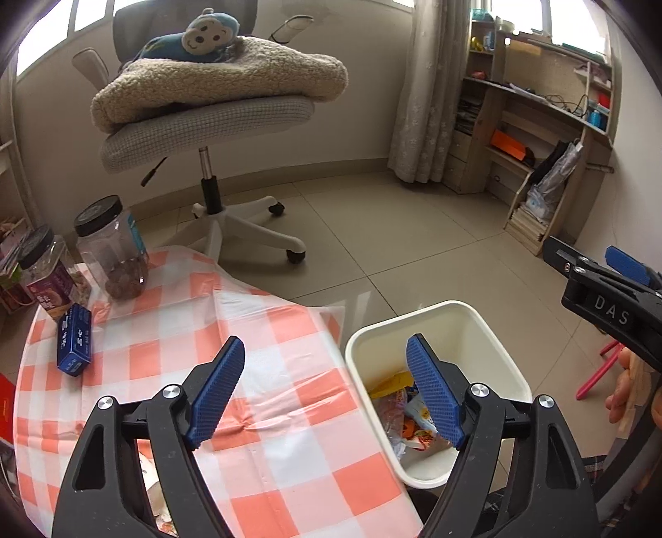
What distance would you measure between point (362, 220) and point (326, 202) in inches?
8.18

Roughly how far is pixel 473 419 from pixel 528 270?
1161 mm

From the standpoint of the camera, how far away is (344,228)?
0.982 meters

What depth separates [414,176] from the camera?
4.105ft

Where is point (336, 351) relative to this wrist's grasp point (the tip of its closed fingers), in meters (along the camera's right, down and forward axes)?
(0.013, 0.063, 0.182)

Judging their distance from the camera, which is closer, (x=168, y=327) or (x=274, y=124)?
(x=168, y=327)

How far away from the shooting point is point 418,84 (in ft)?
2.977

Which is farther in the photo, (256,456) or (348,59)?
(348,59)

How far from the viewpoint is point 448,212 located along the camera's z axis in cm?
114.3

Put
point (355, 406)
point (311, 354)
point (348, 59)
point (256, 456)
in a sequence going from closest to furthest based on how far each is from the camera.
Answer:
point (256, 456) → point (355, 406) → point (311, 354) → point (348, 59)

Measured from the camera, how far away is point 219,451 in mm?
206

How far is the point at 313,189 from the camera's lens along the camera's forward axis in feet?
4.020

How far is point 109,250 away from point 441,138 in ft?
4.750

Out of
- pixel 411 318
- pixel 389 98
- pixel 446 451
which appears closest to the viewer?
pixel 411 318

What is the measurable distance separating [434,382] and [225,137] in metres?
0.485

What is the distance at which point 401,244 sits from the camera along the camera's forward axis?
0.928 meters

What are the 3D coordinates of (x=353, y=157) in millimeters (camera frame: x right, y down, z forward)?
(156, -665, 1344)

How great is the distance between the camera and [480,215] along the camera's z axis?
3.826ft

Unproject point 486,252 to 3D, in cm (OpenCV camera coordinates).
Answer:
(68.3, -9.1, 92.9)

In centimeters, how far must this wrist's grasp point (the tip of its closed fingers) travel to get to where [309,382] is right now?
17.2

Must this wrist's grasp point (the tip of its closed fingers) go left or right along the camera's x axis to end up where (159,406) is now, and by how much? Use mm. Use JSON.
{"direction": "left", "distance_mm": 51}

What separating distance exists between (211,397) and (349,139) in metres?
1.432

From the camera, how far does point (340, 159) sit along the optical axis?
1325 mm

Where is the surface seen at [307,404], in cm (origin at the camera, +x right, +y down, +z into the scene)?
(-2.0, 14.5, 25.6)

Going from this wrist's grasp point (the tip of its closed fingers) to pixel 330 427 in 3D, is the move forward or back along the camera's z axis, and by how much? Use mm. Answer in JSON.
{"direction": "forward", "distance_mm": 107}

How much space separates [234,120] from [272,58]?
156 mm

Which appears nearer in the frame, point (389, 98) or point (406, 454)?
point (406, 454)
